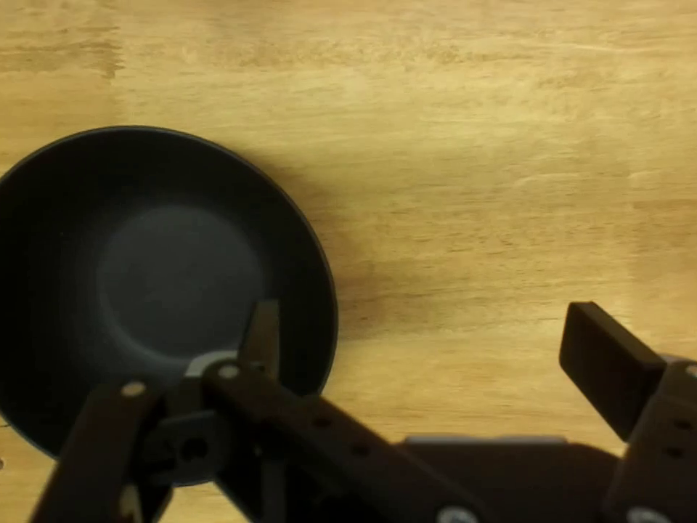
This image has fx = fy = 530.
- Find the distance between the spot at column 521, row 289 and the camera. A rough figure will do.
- Approximately 31 cm
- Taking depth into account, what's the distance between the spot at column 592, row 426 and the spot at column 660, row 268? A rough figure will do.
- Approximately 10 cm
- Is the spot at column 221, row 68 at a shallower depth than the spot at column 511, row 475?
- Nope
